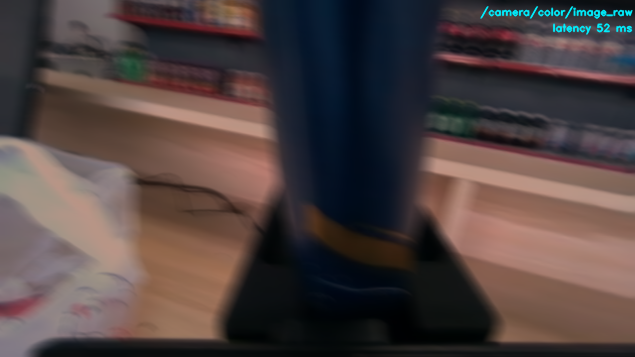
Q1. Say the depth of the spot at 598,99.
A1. 174.8 centimeters or so.

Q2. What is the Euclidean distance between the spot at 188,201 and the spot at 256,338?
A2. Roughly 58.5 centimeters in a straight line.

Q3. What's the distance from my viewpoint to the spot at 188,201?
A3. I'd say 60.3 centimeters.

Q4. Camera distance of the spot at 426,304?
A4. It's roughly 6.7 centimeters from the lens.

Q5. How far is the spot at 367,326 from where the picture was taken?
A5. 6.2 centimeters, roughly.

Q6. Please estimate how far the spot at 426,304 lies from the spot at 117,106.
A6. It's about 60.5 centimeters.

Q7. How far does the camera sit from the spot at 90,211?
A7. Estimated at 34.0 centimeters.

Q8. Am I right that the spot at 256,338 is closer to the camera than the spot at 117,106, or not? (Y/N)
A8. Y

